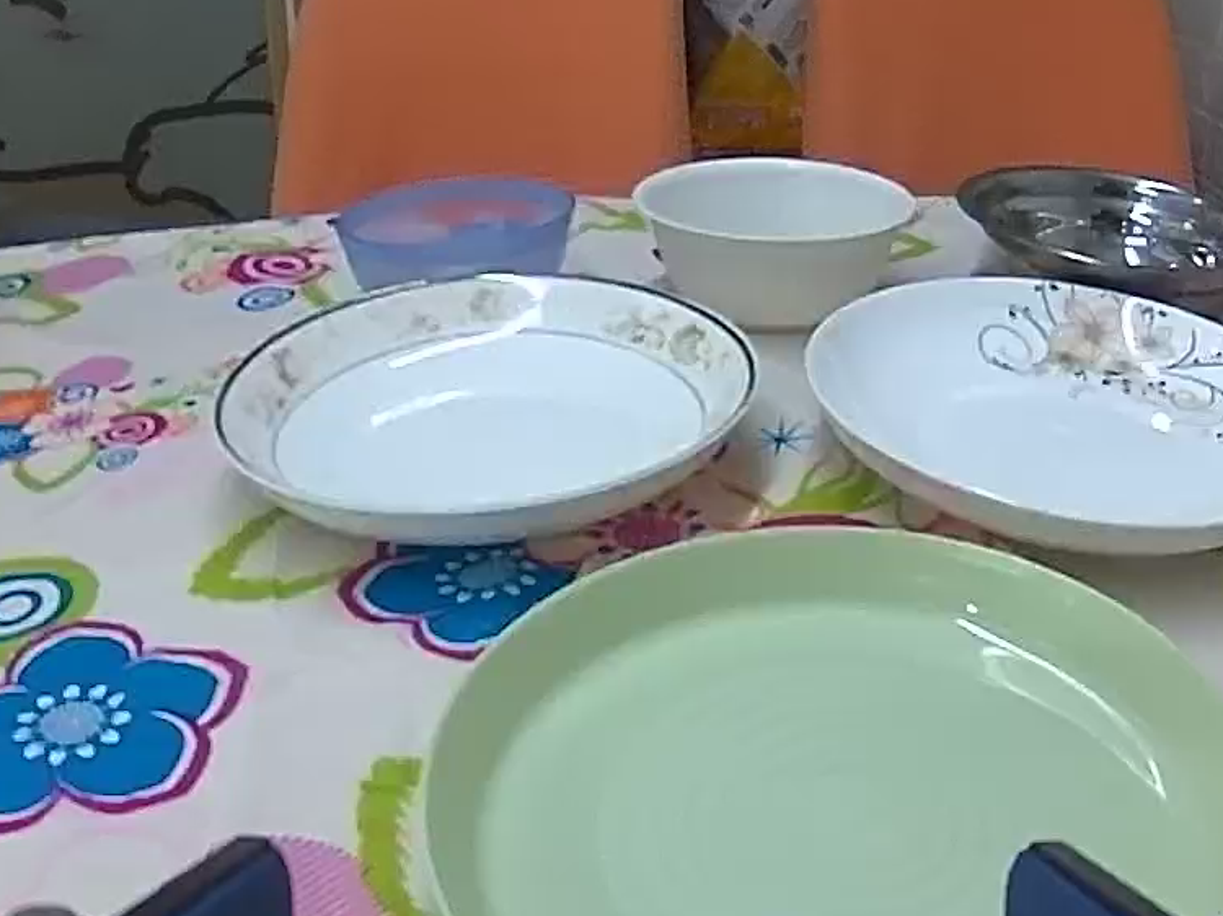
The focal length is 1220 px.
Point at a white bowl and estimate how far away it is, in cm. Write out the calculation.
Position in the image: (772, 245)
Endpoints: (656, 242), (891, 242)
Size in pixels = 891 - 656 = 235 px
True size ≈ 9.1 cm
Depth = focal length × true size / size in pixels = 1220 × 9.1 / 235 = 47.2 cm
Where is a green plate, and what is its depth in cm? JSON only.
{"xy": [734, 797], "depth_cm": 26.5}
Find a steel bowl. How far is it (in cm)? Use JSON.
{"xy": [1116, 230], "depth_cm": 51.7}
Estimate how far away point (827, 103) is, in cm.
99.3
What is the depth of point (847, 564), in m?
0.317
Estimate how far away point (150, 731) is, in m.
0.282
